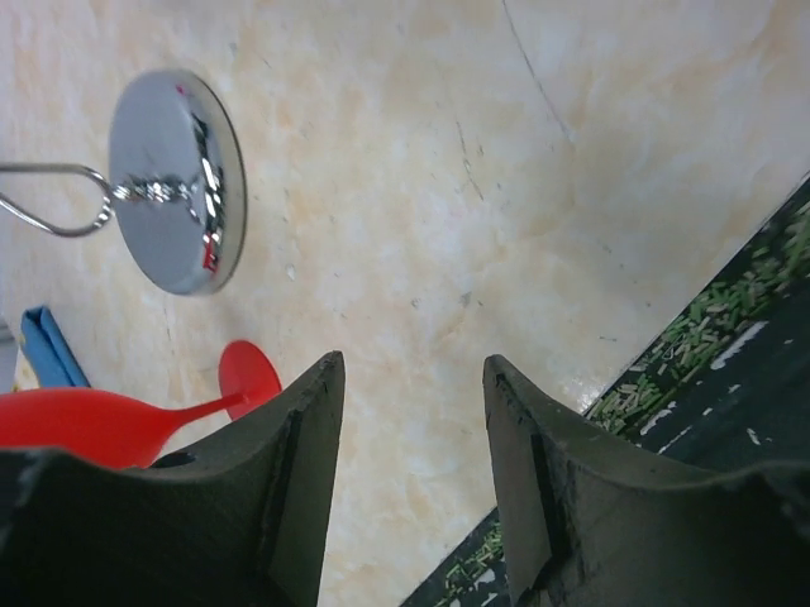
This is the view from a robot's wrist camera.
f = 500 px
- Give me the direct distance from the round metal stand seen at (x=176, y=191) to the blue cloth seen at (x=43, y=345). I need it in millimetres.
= 407
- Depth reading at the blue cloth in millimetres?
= 570
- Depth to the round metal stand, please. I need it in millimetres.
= 304
